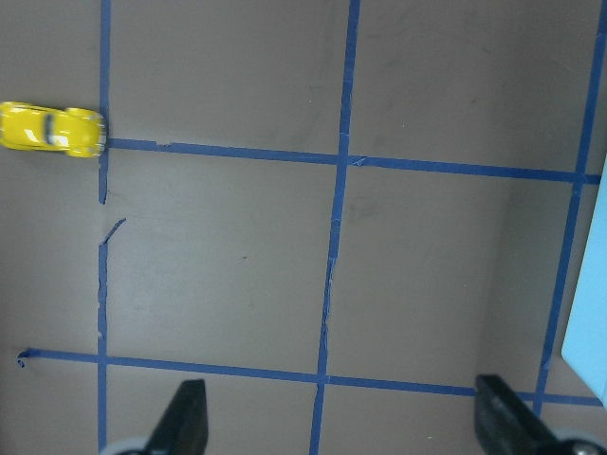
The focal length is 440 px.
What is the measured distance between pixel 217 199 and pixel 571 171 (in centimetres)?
35.9

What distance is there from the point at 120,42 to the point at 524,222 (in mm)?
445

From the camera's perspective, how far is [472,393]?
0.484 metres

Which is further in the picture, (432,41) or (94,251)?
(94,251)

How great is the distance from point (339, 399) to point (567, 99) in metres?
0.390

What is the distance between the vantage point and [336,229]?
460mm

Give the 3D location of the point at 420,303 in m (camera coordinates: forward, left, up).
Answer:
(0.469, -0.122, -0.081)

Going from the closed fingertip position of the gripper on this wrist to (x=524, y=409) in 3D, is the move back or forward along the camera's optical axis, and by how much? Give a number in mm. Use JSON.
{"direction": "back", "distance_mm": 40}

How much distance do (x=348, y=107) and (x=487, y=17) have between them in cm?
15.6

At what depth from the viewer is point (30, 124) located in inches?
16.78

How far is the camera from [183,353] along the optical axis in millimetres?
489

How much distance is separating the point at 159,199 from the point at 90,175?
0.077 metres

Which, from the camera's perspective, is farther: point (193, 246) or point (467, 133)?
point (193, 246)

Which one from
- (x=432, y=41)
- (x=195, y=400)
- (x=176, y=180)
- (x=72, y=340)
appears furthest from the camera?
(x=72, y=340)

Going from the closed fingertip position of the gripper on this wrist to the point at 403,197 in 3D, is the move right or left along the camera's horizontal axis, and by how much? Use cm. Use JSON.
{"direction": "right", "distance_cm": 8.9}

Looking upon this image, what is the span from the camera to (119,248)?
0.473 m

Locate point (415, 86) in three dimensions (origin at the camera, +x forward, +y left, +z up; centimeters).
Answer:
(43.4, -10.8, 13.9)

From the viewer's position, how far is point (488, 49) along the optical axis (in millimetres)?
425

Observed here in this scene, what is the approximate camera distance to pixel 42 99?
0.453 metres

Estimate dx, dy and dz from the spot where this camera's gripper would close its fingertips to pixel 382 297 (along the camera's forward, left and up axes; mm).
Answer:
(310, -70, -17)

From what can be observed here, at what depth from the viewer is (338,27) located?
1.401 ft

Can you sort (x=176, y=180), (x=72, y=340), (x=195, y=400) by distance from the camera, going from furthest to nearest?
(x=72, y=340), (x=176, y=180), (x=195, y=400)

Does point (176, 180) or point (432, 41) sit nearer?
point (432, 41)

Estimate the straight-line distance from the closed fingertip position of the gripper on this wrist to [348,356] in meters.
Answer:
0.335

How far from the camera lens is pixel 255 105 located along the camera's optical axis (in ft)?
1.451

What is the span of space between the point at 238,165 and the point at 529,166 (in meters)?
0.294

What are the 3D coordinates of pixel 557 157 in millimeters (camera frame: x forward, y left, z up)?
(439, -251, 70)
